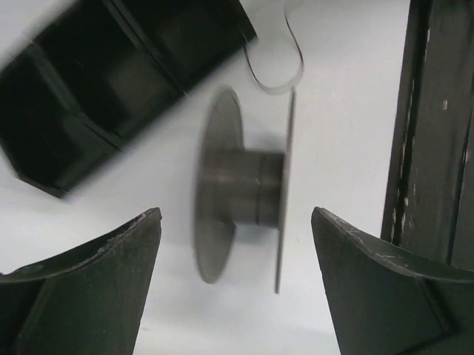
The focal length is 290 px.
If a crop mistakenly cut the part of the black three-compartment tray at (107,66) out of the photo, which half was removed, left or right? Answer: left
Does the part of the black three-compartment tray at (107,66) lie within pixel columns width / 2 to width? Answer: no
